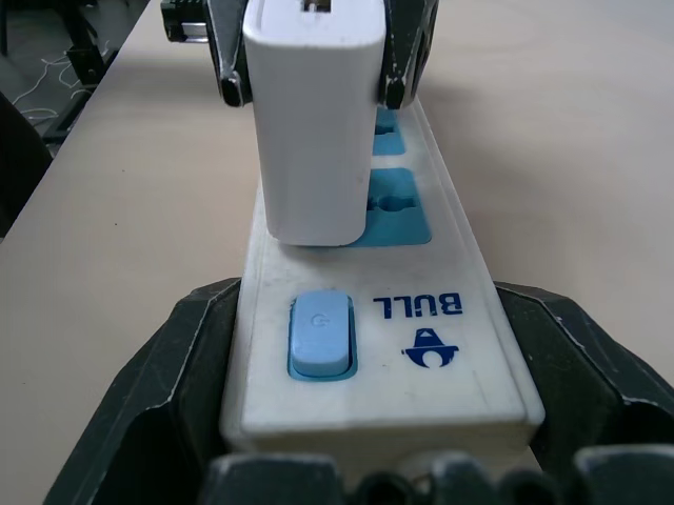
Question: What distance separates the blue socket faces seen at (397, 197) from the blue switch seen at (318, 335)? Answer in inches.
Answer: Straight line: 1.9 inches.

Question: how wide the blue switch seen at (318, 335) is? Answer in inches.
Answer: Looks like 0.5 inches.

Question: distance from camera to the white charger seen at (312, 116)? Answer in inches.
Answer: Estimated at 2.9 inches.

